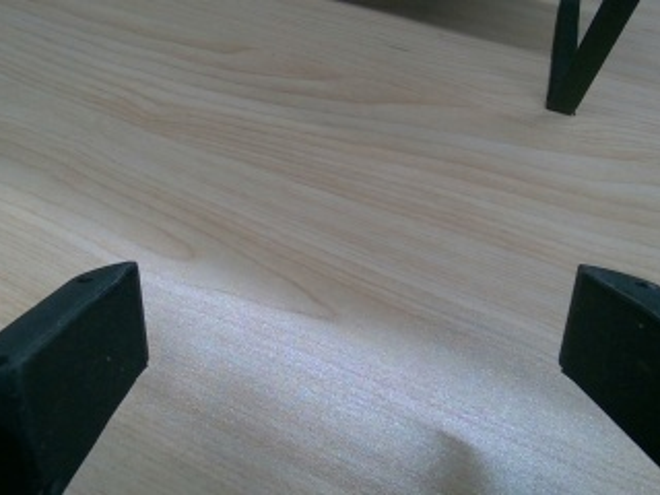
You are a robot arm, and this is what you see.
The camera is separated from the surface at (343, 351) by 6.5 in.
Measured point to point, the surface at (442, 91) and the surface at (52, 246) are 9.6 in apart.
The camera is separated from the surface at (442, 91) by 11.6 in.
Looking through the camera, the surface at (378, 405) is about 6.0 in away.
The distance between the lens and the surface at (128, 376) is 3.4 in.
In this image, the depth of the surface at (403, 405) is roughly 6.1 in.
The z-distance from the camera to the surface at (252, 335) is 6.5 in.
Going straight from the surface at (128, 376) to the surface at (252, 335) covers 3.1 in.
